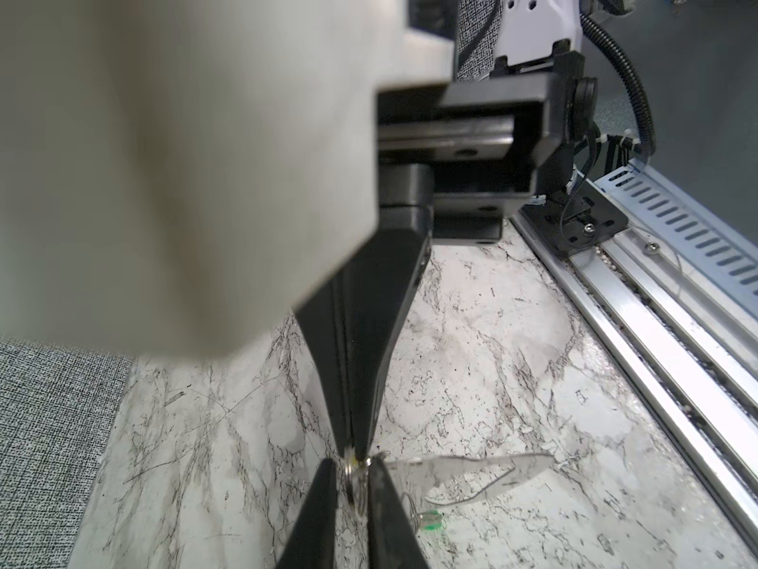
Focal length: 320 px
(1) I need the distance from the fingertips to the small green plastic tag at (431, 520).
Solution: Approximately 23.1 cm
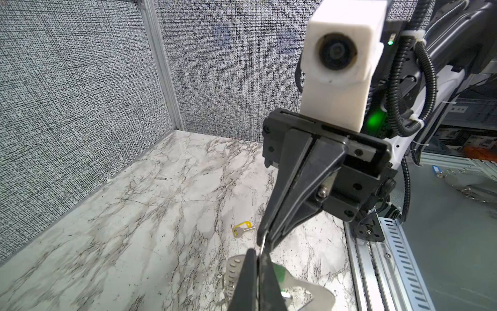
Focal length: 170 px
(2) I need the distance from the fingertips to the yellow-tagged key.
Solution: Approximately 34.9 cm
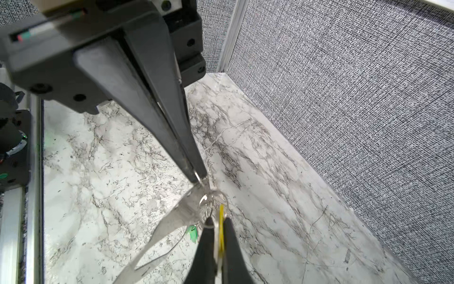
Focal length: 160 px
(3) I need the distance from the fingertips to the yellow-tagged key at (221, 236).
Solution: Approximately 1.6 cm
